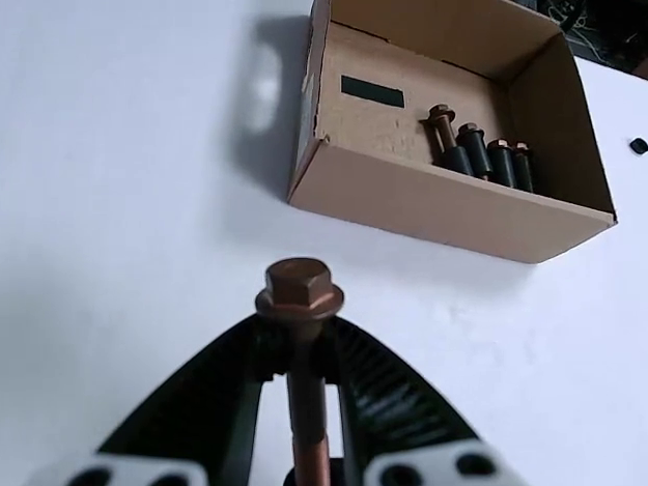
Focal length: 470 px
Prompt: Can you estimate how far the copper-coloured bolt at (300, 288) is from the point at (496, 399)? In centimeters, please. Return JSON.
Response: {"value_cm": 20.2}

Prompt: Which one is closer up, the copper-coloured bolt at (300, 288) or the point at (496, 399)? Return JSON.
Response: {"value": "copper-coloured bolt at (300, 288)"}

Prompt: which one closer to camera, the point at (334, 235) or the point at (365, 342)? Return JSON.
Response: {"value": "point at (365, 342)"}

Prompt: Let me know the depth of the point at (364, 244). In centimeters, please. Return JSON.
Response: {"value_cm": 28.9}

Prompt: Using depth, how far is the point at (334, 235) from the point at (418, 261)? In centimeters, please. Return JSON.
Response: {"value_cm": 5.7}

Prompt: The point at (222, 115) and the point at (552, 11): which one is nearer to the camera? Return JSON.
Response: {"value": "point at (222, 115)"}

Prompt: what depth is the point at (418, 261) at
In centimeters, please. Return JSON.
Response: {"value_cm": 29.6}

